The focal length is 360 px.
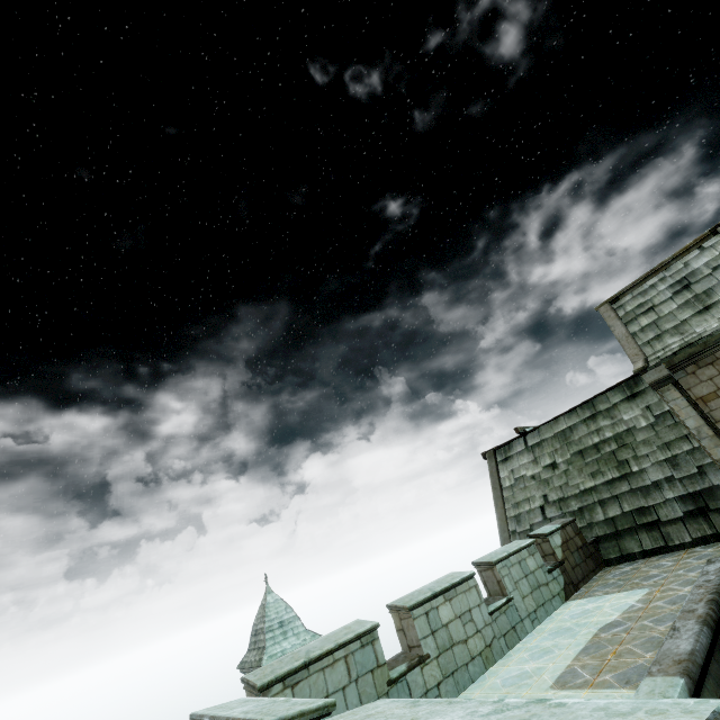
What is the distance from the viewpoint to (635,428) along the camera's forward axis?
13.7 m

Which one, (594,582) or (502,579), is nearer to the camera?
(502,579)

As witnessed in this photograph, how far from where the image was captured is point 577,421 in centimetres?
1588

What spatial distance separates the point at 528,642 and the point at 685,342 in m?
9.42

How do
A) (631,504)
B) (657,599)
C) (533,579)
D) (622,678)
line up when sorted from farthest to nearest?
(631,504) → (533,579) → (657,599) → (622,678)

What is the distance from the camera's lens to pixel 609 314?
45.4ft

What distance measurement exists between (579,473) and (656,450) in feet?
9.25

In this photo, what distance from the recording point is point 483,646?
7785 millimetres

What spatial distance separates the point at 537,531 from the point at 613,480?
4024 millimetres

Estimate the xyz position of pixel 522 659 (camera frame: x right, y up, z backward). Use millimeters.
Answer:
(3332, -6145, -7379)

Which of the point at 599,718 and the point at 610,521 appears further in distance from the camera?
the point at 610,521

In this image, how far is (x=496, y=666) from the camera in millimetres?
7539

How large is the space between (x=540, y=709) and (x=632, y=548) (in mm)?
13523

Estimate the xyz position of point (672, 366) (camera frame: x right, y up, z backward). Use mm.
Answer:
(9370, -186, -10805)

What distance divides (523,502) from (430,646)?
10770 millimetres

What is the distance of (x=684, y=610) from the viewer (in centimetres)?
658

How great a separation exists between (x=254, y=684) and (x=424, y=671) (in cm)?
330

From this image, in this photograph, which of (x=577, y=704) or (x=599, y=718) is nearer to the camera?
(x=599, y=718)

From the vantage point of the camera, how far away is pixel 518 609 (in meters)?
8.94

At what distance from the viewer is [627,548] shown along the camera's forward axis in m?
11.9

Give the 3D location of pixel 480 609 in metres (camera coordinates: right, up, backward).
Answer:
(2.79, -5.75, -8.30)

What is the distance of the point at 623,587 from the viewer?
9.40 metres

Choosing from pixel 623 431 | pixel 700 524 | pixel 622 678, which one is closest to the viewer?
pixel 622 678
